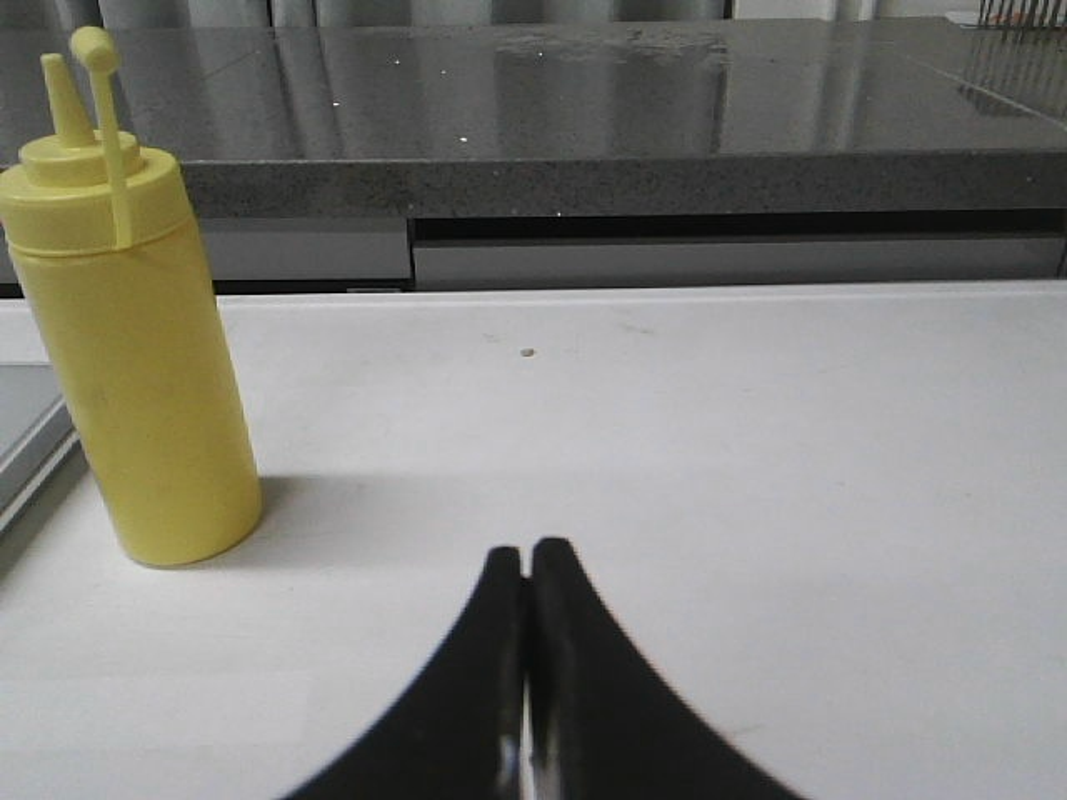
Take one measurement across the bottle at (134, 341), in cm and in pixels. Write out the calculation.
Real span ≈ 20.1 cm
Endpoints: (48, 55), (200, 561)
Span in the image = √((200 − 48)² + (561 − 55)²) = 528 px
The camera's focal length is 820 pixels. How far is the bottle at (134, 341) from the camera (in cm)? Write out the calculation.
Depth = focal length × real span ÷ span in the image = 820 × 20.1 ÷ 528 = 31.2 cm
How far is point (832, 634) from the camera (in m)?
0.314
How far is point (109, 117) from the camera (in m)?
0.248
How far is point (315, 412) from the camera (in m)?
0.456
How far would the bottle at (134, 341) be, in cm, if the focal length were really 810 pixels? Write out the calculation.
Depth = focal length × real span ÷ span in the image = 810 × 20.1 ÷ 528 = 30.8 cm
